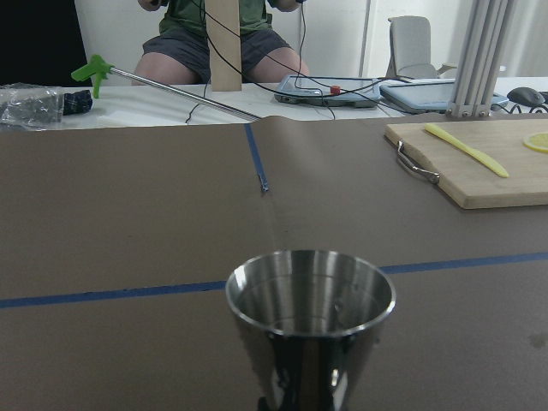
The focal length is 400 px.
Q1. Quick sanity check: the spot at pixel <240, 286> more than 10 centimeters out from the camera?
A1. yes

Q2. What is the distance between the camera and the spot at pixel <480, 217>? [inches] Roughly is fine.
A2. 17 inches

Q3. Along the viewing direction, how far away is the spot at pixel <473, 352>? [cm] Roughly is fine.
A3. 28 centimeters

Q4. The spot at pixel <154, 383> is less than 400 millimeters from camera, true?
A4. yes

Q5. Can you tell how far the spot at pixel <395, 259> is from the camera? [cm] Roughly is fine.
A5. 36 centimeters

